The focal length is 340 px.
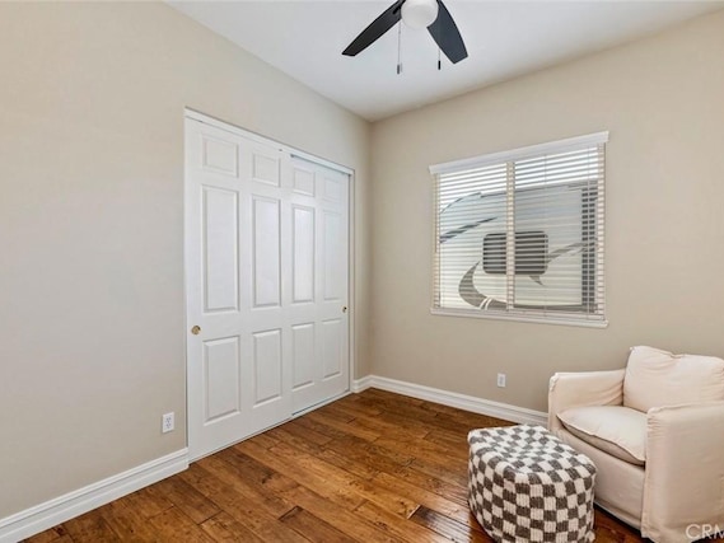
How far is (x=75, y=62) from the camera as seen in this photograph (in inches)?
73.8

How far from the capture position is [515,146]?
2.91 meters

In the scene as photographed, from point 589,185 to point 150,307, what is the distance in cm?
322

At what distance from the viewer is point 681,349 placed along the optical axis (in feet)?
7.33

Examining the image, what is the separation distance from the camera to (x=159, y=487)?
2105mm

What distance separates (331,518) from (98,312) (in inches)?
66.7

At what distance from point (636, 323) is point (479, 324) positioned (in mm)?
1170

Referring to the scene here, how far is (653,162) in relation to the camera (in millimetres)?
2325

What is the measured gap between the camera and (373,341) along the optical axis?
3.88 m

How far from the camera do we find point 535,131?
9.22 feet

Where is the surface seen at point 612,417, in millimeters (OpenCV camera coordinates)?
(1424, 829, 1876)

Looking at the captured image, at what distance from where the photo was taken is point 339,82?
3.06 meters

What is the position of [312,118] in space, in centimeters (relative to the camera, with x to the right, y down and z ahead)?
(-46, -143, 321)

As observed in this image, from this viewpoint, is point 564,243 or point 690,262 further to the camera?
point 564,243

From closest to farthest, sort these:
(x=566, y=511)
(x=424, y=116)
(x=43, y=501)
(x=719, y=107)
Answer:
(x=566, y=511) → (x=43, y=501) → (x=719, y=107) → (x=424, y=116)

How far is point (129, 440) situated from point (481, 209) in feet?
10.2

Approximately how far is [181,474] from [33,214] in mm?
1724

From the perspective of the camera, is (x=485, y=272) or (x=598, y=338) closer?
(x=598, y=338)

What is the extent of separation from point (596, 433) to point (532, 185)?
192cm

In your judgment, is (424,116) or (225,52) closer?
(225,52)

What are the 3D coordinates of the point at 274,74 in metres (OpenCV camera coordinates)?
(-0.72, -1.64, 2.87)

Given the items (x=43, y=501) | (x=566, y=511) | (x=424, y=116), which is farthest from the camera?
(x=424, y=116)

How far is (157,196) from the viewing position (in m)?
2.19
